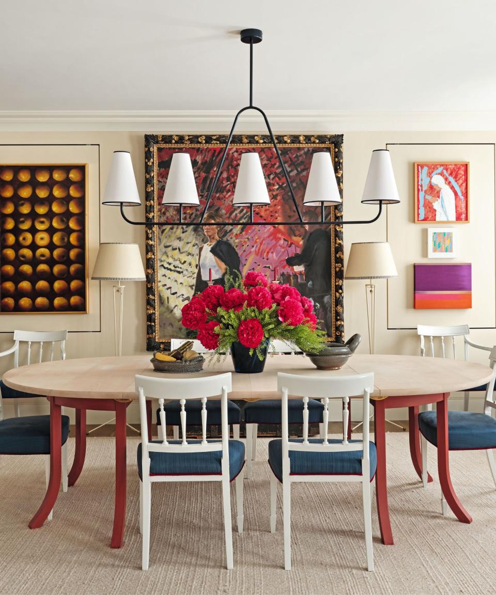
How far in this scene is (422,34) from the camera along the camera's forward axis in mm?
3344

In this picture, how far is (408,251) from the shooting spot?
16.6ft

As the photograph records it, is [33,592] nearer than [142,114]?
Yes

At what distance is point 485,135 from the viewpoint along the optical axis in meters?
5.05

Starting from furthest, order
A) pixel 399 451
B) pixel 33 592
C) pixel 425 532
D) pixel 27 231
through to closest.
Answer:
pixel 27 231, pixel 399 451, pixel 425 532, pixel 33 592

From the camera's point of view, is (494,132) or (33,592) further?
(494,132)

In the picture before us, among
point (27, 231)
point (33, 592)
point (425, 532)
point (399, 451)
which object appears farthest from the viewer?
point (27, 231)

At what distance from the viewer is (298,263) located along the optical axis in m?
5.02

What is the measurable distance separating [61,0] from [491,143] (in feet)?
12.9

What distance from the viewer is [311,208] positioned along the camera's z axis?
5.00 meters

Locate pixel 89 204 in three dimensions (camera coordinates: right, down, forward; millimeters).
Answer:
(-1469, -865, 4973)

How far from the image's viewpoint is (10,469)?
379cm

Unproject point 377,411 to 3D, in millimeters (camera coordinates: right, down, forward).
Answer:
(647, 568, 2672)

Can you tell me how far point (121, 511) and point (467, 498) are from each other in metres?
2.04

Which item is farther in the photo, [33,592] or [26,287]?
[26,287]

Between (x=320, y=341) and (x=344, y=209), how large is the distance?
2341 millimetres

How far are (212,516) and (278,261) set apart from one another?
259cm

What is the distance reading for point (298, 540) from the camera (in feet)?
8.93

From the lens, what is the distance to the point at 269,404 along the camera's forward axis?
351cm

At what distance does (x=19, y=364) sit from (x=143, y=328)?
1170 millimetres

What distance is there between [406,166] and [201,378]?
357 centimetres

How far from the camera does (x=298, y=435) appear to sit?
459 cm

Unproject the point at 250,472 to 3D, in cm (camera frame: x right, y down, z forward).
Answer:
(2, 117, 358)
